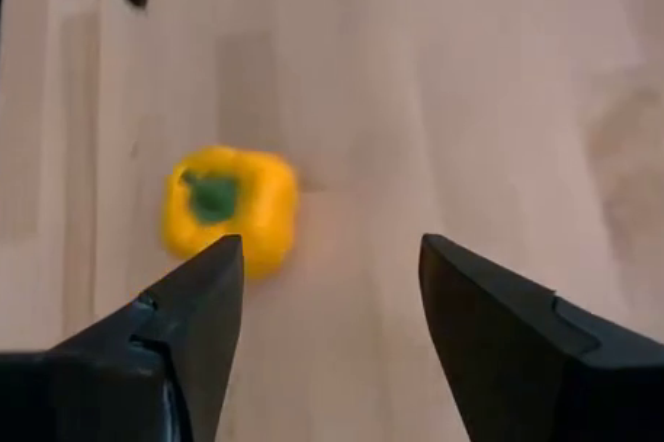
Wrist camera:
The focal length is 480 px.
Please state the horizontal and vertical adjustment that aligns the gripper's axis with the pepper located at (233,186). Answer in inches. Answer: 1.7 inches left, 1.4 inches down
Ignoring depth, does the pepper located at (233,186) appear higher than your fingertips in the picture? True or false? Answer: true
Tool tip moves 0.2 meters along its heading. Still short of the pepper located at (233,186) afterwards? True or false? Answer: false
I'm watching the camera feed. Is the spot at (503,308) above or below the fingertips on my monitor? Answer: below
